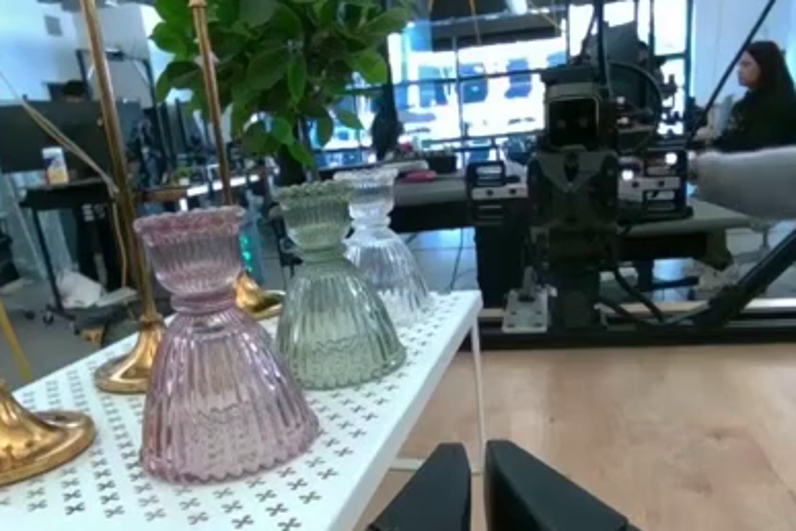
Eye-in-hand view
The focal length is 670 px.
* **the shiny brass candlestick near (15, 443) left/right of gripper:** Left
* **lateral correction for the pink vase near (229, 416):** Left
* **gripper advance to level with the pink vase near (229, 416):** 12 centimetres
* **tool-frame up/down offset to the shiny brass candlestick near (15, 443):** 7 centimetres down
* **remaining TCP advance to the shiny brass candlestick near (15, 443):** 13 centimetres
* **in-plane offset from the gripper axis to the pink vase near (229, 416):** 7 centimetres left, 5 centimetres down
